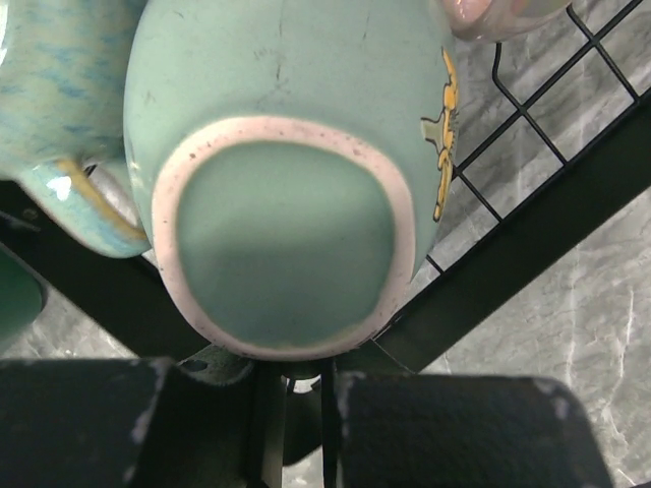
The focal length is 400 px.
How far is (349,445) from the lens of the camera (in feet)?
0.10

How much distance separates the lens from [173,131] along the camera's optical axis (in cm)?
6.5

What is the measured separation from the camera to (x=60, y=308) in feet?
0.81

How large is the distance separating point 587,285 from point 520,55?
125mm

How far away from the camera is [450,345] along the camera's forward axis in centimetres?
15.5

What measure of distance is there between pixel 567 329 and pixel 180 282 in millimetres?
224

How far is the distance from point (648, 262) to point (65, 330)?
0.34 meters

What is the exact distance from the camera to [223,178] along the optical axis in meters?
0.07

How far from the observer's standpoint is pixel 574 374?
230 mm

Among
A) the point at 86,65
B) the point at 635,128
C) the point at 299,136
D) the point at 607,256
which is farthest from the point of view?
the point at 607,256

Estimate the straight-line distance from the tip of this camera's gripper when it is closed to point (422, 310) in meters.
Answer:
0.06

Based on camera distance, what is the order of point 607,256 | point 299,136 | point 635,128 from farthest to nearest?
1. point 607,256
2. point 635,128
3. point 299,136

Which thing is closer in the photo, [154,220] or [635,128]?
[154,220]

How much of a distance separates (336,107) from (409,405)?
4.7 cm

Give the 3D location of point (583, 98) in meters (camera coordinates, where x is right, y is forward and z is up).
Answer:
(0.120, 0.182, 0.069)

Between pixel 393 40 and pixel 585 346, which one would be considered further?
pixel 585 346

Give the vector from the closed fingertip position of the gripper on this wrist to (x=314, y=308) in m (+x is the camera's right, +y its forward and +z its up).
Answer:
(0.004, -0.076, 0.006)

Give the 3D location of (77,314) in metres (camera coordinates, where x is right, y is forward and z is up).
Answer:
(-0.154, 0.247, -0.043)

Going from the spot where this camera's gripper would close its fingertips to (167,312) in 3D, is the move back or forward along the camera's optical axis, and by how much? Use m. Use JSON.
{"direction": "forward", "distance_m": 0.039}

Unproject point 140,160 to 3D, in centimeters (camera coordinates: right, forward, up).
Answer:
(-3.3, 7.1, 1.6)

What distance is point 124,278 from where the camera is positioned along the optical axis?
18.4cm

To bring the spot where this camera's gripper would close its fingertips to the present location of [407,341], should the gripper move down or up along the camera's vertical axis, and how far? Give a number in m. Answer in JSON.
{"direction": "down", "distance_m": 0.024}

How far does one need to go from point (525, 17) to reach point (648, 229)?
16.0cm

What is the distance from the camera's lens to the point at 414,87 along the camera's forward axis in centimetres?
6.8

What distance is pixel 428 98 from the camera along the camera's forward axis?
7.0cm
